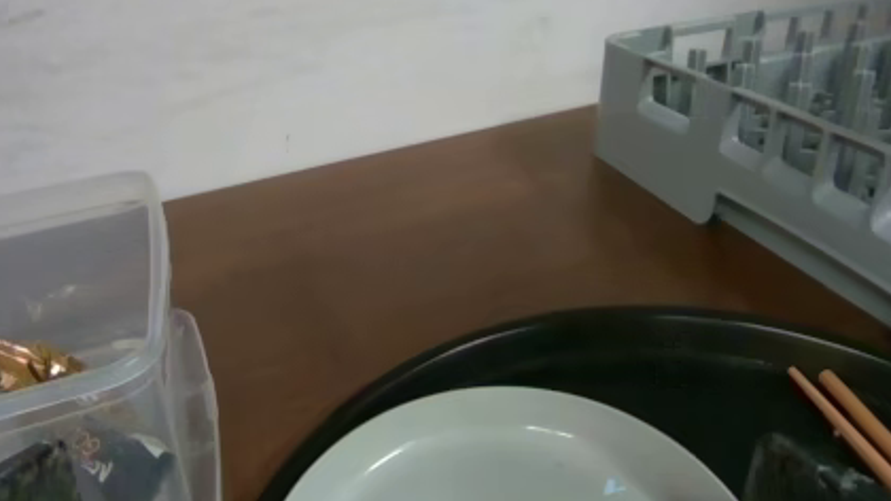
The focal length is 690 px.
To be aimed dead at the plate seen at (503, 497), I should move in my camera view down.
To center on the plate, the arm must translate right.
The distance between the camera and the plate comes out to 30 centimeters.
